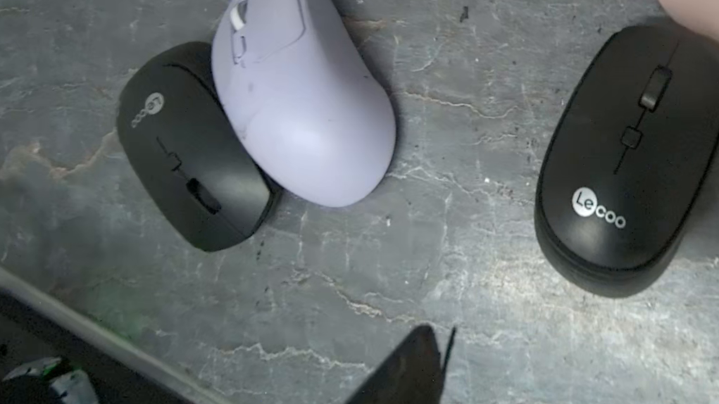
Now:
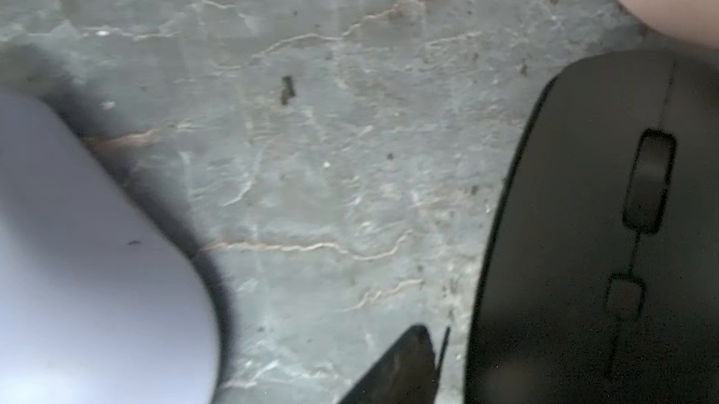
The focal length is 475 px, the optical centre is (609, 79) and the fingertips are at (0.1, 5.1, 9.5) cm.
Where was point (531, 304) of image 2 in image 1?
[584, 133]
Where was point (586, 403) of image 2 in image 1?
[601, 184]
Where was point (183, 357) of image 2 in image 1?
[373, 151]
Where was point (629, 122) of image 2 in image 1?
[650, 60]
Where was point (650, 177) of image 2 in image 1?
[655, 87]
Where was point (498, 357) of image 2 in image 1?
[562, 156]
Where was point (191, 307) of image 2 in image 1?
[385, 123]
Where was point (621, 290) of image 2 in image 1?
[630, 134]
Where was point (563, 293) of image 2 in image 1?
[601, 131]
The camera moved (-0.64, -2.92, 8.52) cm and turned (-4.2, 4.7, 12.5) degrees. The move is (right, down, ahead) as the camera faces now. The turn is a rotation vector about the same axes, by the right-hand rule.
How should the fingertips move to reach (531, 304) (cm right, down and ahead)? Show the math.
Match in image 1: (584, 133)
Lens distortion: small
Without the rotation = (584, 133) rotated by (4.2, -4.7, -12.5) degrees = (554, 107)
Parallax in y = 107 - 304 = -197 px
Pixels from centre = 107 - 79 = 28 px
Depth = (focal length * move down - pixels from centre * move ahead) / parallax = (475 * (-2.92) - 28 * 8.52) / (-197) = (-1387 - 238.56) / (-197) = -1625.56 / (-197) = 8.3 cm
Right of the camera: about -1.4 cm
Down from the camera: about 3.7 cm
From the fingertips = (right, down, depth) - fingertips = (-1.4, 3.7, 8.3) - (0.1, 5.1, 9.5) = (-1.5, -1.4, -1.2) cm
Between the fingers? no
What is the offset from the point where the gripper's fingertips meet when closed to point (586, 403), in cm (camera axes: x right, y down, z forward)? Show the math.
Match in image 1: (601, 184)
Lens distortion: small
Without the rotation = (601, 184) rotated by (4.2, -4.7, -12.5) degrees = (582, 152)
Parallax in y = 152 - 403 = -251 px
Pixels from centre = 152 - 79 = 73 px
Depth = (focal length * move down - pixels from centre * move ahead) / parallax = (475 * (-2.92) - 73 * 8.52) / (-251) = (-1387 - 621.96) / (-251) = -2008.96 / (-251) = 8.0 cm
Right of the camera: about -0.4 cm
Down from the camera: about 5.1 cm
From the fingertips = (right, down, depth) - fingertips = (-0.4, 5.1, 8.0) - (0.1, 5.1, 9.5) = (-0.5, 0.0, -1.5) cm
Between the fingers? yes
